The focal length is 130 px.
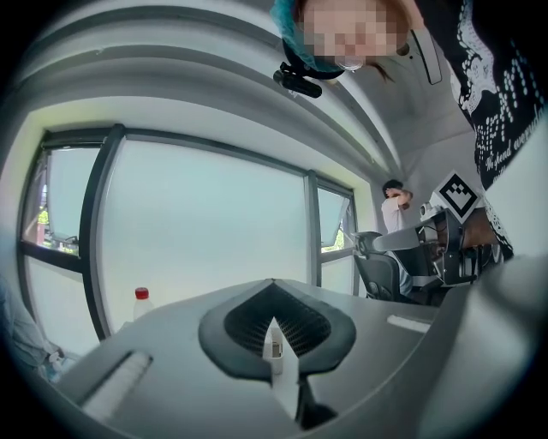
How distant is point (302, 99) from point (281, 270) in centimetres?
132.7

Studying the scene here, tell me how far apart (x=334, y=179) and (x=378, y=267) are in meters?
1.138

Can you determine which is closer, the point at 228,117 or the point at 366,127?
the point at 228,117

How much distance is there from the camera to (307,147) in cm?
92.0

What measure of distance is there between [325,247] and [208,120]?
1722 millimetres

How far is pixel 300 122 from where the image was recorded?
2.972 feet

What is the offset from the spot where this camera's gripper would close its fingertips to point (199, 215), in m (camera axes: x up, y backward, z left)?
(0.060, -0.659, 0.496)

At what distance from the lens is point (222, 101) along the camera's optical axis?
0.564m

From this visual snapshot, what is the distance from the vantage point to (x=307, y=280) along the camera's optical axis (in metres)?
1.171

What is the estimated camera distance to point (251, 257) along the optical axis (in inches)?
36.18

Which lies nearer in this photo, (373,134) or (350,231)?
(373,134)

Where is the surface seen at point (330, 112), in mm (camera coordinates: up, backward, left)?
(778, -768, -416)

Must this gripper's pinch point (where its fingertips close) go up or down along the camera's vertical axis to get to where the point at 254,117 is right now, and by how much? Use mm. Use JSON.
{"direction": "up", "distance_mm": 659}

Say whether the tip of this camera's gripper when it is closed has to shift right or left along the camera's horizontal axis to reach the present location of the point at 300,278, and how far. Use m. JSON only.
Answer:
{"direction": "right", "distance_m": 0.226}

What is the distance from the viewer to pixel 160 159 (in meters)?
0.654

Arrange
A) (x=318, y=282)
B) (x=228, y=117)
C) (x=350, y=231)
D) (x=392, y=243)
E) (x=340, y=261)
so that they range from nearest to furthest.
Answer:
(x=392, y=243) < (x=228, y=117) < (x=318, y=282) < (x=340, y=261) < (x=350, y=231)

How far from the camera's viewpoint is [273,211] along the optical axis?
1087 mm

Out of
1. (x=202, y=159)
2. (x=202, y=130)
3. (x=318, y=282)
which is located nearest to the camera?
(x=202, y=130)

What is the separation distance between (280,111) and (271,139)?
0.249 meters

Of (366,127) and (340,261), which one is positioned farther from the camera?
(340,261)

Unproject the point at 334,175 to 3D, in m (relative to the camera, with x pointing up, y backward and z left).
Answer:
(0.480, -1.385, -0.685)

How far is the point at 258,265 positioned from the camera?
93.9cm

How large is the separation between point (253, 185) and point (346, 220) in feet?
4.961

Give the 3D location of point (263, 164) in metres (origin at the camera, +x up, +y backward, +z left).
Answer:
(0.461, -1.082, 0.105)

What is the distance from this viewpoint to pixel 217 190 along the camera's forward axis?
85.8cm

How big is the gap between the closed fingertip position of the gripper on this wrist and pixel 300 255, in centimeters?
113.5

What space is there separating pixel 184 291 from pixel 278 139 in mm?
1186
